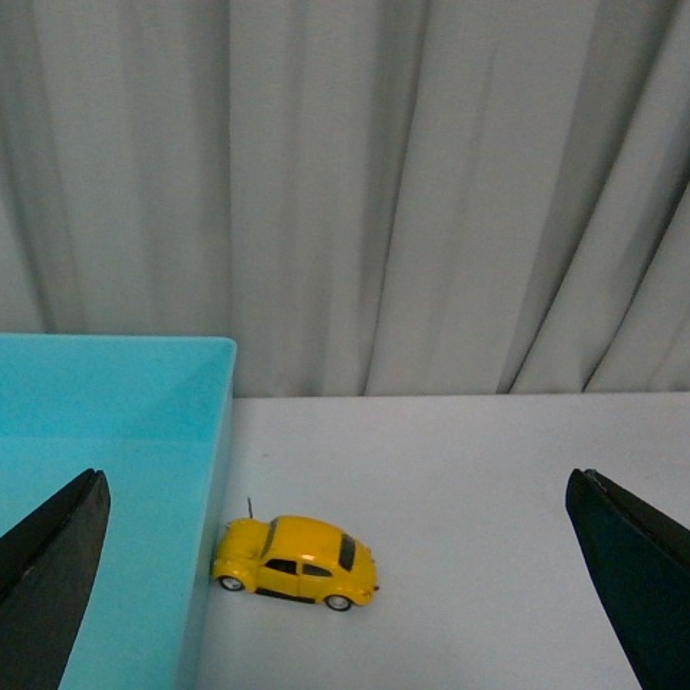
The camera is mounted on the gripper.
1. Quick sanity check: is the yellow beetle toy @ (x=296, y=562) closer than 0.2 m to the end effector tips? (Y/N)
N.
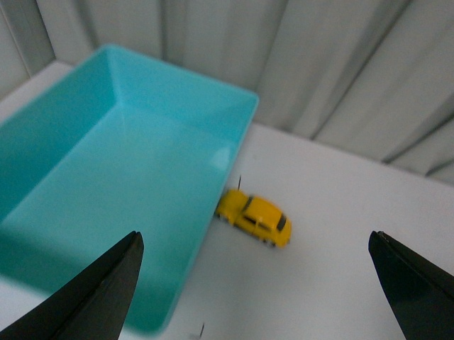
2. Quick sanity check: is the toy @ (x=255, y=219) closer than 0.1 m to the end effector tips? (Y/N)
N.
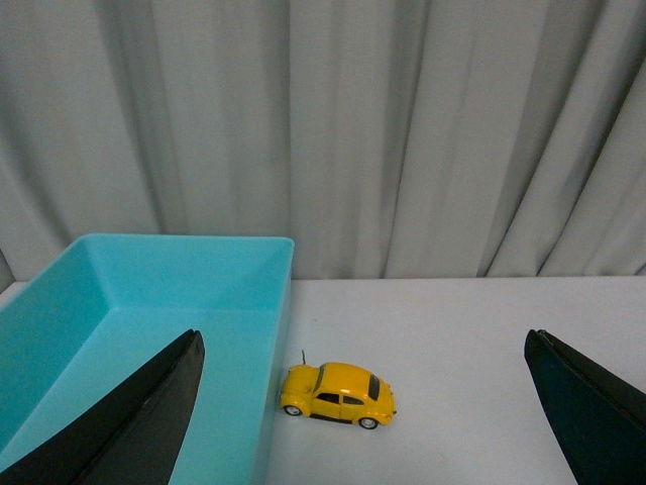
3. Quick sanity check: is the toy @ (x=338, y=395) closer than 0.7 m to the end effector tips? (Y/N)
Y.
